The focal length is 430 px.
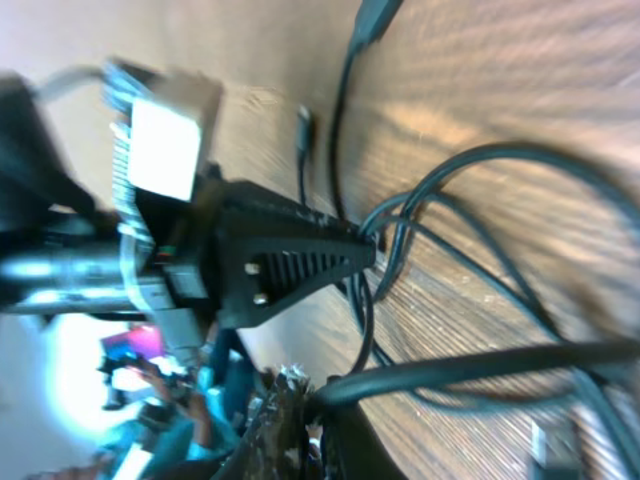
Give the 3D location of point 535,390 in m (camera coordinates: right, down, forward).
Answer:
(0.076, 0.053, 0.151)

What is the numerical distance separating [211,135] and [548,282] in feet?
0.46

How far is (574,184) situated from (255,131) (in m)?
0.31

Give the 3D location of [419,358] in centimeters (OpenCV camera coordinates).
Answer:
(5.0, 5.9, 21.6)

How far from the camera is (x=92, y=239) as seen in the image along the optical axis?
0.701ft

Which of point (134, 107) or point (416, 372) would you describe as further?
point (134, 107)

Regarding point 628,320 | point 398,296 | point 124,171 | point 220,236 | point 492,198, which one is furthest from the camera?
point 398,296

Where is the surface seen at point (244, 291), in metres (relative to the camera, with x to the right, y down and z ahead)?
(-0.037, 0.025, 0.214)

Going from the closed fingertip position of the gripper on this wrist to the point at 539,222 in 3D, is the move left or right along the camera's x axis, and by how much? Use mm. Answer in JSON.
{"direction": "right", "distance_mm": 68}

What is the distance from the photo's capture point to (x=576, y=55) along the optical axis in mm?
112

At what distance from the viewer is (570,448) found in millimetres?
141

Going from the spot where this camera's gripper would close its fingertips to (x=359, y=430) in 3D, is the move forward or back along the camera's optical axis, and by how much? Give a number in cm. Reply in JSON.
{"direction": "back", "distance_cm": 2.7}

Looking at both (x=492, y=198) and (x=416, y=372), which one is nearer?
(x=416, y=372)

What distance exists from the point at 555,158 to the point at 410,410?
165 millimetres

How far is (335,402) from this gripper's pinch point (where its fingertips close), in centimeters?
1.8

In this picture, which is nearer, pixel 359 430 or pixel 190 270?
pixel 359 430

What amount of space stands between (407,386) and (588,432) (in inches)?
3.31

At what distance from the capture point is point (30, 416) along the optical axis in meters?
2.87

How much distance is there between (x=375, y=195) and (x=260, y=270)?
0.07 metres

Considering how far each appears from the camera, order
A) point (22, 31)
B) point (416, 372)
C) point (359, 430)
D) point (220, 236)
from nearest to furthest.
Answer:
1. point (359, 430)
2. point (416, 372)
3. point (220, 236)
4. point (22, 31)

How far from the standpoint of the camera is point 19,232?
0.717 ft

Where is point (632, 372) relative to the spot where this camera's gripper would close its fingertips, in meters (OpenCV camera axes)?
(0.085, 0.002, 0.022)

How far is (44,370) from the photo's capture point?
280.6cm

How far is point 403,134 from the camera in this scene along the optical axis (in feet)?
0.61

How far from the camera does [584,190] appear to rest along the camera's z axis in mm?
118

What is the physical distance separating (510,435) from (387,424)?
4.47 inches

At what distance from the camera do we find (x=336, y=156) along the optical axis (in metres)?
0.25
